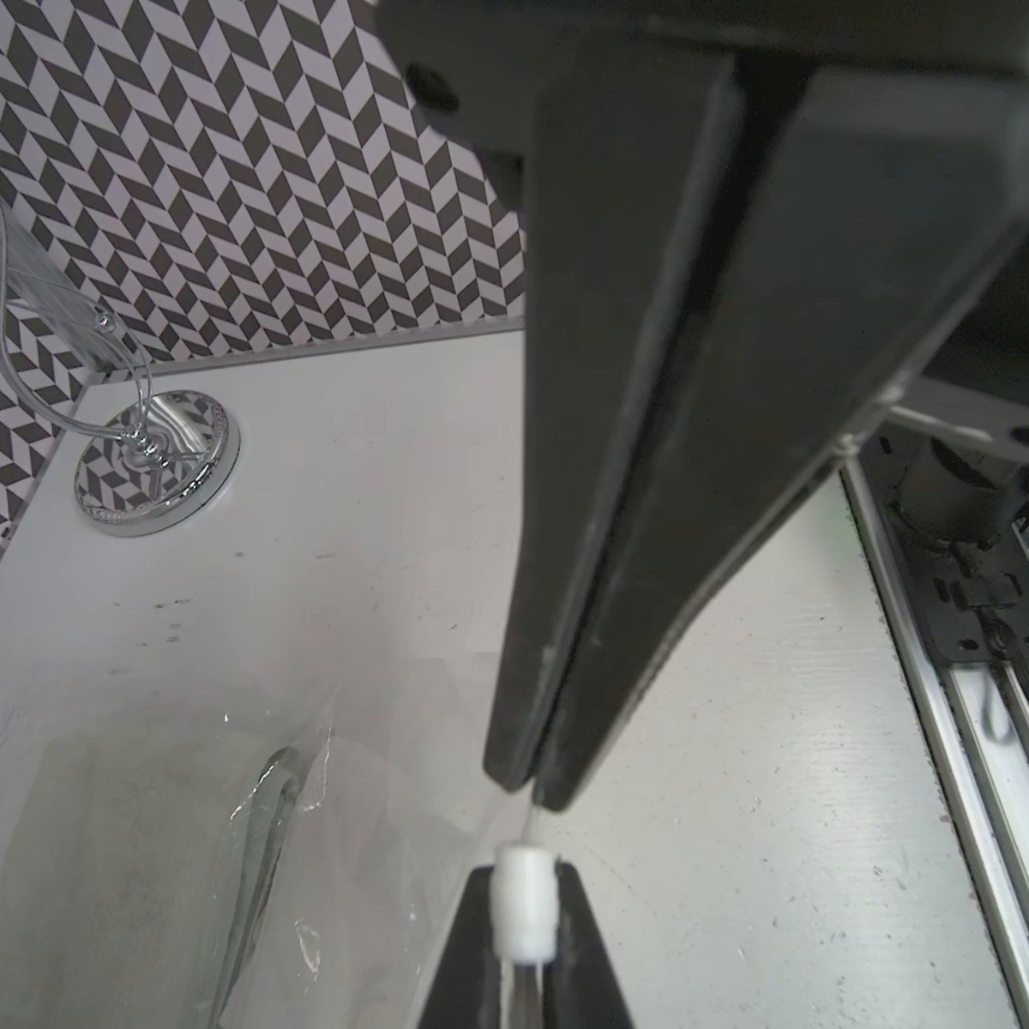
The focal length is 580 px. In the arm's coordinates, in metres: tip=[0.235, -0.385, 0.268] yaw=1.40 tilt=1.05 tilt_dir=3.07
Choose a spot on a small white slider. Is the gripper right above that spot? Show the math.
Small white slider: at (525, 898)
Where the gripper would land: (560, 906)
Offset right in the picture ≈ 0.011 m (measured in the arm's xy plane; from this camera angle, the point appears left of the landing spot)
Offset up in the picture ≈ -0.006 m
Picture right, in the arm's axes = (cos(yaw), sin(yaw)) = (cos(1.40), sin(1.40)) = (0.170, 0.985)
Picture up, in the arm's axes = (-sin(yaw), cos(yaw)) = (-0.985, 0.170)
Move = offset right * picture right + offset up * picture up = 0.011 * (0.170, 0.985) + (-0.006) * (-0.985, 0.170) = (0.008, 0.010) m
Target = tip + move = (0.235, -0.385) + (0.008, 0.010) = (0.243, -0.375) m
Distance to move = sqrt(0.008^2 + 0.010^2) = 0.013 m
Lined up (within 0.02 m)? 0.013 < 0.02, so yes
